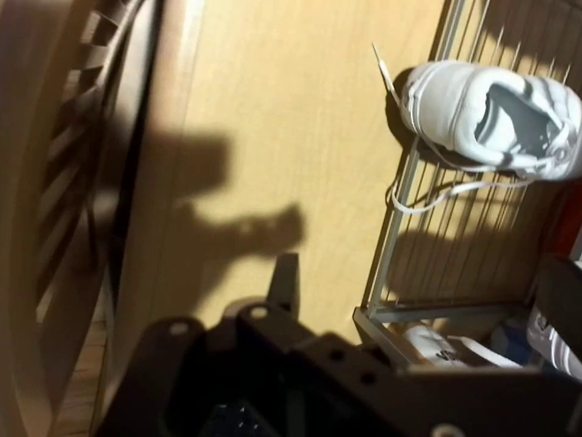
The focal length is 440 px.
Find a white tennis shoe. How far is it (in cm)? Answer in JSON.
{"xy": [501, 122], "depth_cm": 41.7}
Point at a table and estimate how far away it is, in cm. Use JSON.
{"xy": [301, 122], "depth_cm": 41.8}
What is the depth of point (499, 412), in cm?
8.4
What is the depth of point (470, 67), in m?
0.387
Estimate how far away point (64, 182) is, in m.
0.420
